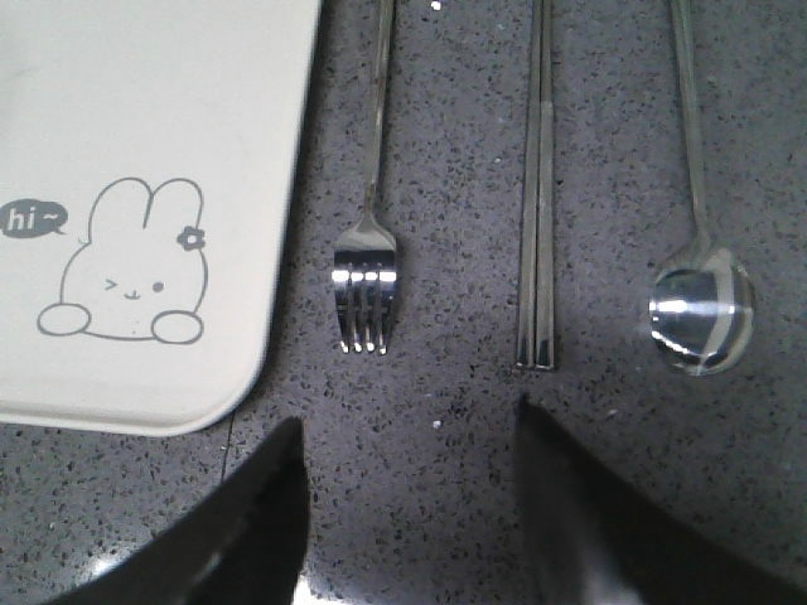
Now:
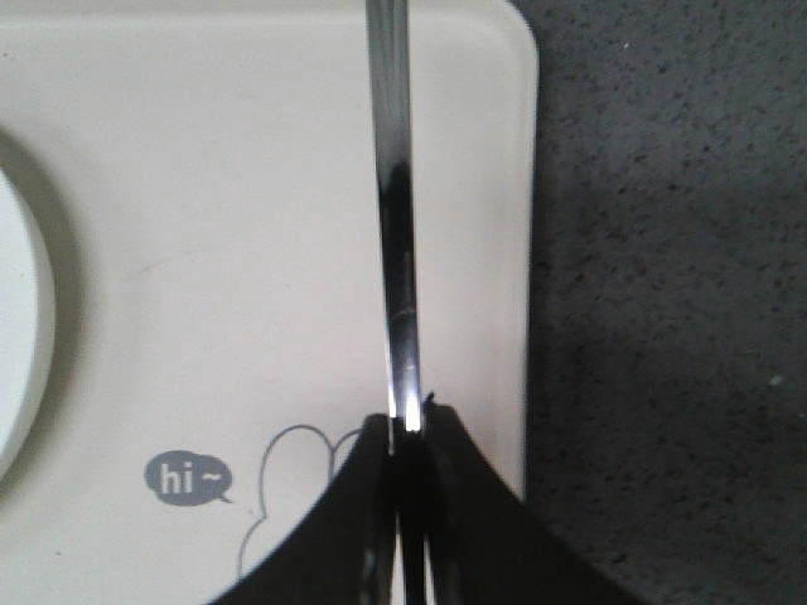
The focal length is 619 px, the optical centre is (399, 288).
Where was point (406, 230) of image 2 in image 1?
moved
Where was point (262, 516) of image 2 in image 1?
[88, 242]
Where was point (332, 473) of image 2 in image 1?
[148, 211]
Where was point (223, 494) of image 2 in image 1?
[59, 228]
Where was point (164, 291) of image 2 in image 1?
[31, 89]
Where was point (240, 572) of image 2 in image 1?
[63, 282]
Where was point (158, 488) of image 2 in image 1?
[5, 226]
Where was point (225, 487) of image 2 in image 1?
[60, 223]
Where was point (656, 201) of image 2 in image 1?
[407, 29]
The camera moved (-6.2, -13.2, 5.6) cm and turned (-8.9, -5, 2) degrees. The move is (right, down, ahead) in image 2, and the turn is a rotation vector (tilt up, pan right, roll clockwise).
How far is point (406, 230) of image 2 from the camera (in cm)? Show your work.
Same point in image 1: it moved, so can't triangulate
Depth: about 10.4 cm
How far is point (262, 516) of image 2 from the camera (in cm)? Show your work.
Same point in image 1: (88, 242)
Lens distortion: small
Corrected for the turn = (88, 242) rotated by (8.9, 5, -2) degrees = (144, 157)
Parallax in y = 157 - 516 = -359 px
Pixels from centre = 157 - 288 = -131 px
Depth = (focal length * move down - pixels from centre * move ahead) / parallax = (619 * (-13.2) - (-131) * 5.6) / (-359) = (-8170.8 - (-733.6)) / (-359) = -7437.2 / (-359) = 20.7 cm
